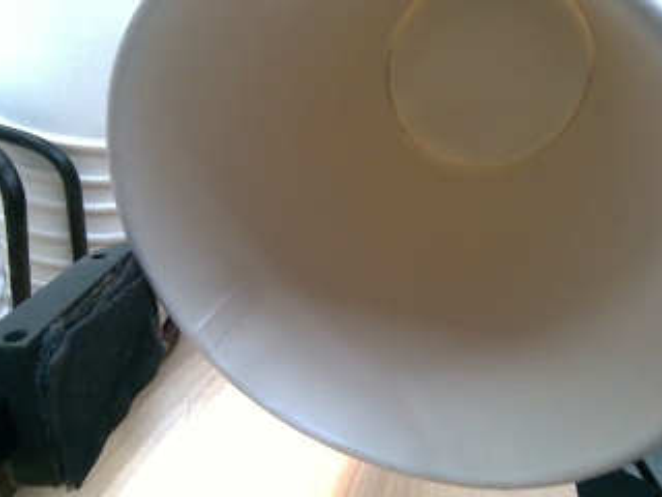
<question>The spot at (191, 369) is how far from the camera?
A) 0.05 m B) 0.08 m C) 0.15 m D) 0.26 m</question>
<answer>D</answer>
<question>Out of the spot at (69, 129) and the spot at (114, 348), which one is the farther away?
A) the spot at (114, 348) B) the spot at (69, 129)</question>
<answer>B</answer>
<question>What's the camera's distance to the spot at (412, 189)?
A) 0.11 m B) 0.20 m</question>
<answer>A</answer>
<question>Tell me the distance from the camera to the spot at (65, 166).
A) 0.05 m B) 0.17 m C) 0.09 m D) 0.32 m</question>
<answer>B</answer>
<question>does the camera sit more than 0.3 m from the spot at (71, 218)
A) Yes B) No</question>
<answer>B</answer>
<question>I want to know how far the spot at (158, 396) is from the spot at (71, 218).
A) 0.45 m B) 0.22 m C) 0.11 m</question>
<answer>C</answer>
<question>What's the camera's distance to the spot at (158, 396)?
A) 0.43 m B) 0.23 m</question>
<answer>B</answer>
